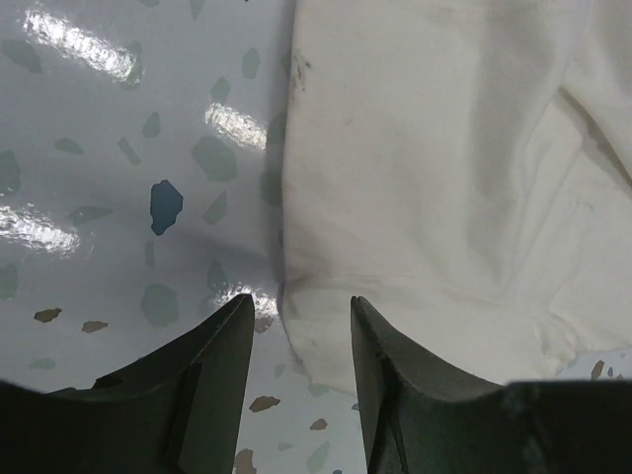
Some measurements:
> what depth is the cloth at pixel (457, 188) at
207 mm
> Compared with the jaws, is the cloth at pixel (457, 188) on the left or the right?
right
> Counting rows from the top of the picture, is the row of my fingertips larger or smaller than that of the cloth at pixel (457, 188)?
larger
